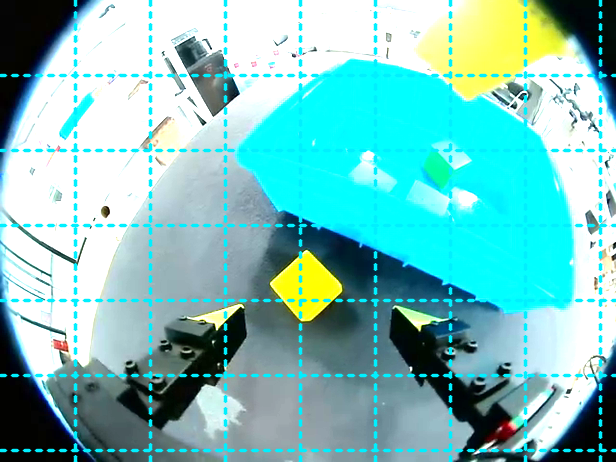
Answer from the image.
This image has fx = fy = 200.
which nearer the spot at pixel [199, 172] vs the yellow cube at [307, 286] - the yellow cube at [307, 286]
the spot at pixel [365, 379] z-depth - 11 cm
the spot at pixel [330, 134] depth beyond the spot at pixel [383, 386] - 7 cm
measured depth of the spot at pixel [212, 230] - 17 cm
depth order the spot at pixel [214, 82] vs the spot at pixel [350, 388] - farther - the spot at pixel [214, 82]
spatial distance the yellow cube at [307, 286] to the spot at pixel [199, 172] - 20 cm
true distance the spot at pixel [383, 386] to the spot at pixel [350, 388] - 2 cm
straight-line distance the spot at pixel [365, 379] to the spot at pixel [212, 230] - 18 cm
